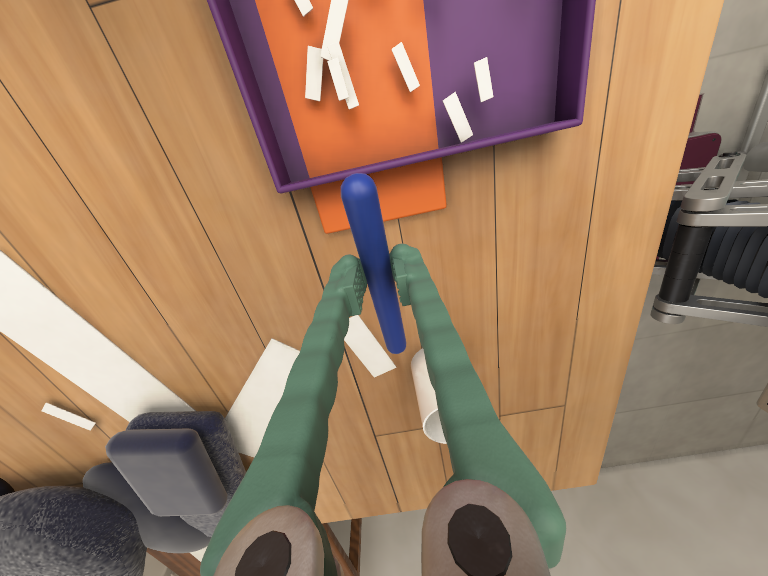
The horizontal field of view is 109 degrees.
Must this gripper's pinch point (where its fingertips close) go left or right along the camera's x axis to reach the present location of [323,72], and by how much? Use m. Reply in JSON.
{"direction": "left", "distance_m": 0.065}

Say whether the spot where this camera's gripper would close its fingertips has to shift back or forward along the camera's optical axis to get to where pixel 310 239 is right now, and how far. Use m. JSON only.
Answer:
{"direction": "forward", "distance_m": 0.235}

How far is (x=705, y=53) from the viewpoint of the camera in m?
0.32

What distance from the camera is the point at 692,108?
34.6 cm

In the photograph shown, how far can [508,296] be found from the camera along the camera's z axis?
463 millimetres

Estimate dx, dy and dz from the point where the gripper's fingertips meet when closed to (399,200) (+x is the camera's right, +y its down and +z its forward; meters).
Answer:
(0.025, -0.110, 0.206)

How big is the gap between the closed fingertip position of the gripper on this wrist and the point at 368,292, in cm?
28.0

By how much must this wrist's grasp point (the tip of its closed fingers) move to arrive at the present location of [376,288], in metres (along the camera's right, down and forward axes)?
(-0.001, 0.012, 0.000)

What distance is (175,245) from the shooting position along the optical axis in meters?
0.41

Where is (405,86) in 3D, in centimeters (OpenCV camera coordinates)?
(2.5, -23.6, 32.1)

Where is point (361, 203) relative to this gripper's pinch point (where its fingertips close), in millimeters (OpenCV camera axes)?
(-7, -28, -44)

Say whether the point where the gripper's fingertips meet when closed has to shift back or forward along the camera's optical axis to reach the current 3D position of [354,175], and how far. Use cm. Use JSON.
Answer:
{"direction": "back", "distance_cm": 4.4}

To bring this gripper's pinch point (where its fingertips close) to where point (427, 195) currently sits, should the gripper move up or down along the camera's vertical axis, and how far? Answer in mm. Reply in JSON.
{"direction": "up", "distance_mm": 116}

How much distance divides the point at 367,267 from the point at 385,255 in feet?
0.04

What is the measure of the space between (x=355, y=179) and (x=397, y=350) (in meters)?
0.15

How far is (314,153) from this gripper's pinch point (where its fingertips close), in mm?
253

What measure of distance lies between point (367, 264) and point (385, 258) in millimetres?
11

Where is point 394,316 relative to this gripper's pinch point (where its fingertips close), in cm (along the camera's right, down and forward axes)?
(1.1, 3.2, 2.4)

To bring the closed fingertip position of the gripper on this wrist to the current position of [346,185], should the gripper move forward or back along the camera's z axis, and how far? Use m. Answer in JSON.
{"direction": "back", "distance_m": 0.046}

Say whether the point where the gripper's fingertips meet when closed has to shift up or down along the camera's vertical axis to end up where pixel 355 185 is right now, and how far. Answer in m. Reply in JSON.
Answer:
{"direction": "up", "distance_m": 0.035}
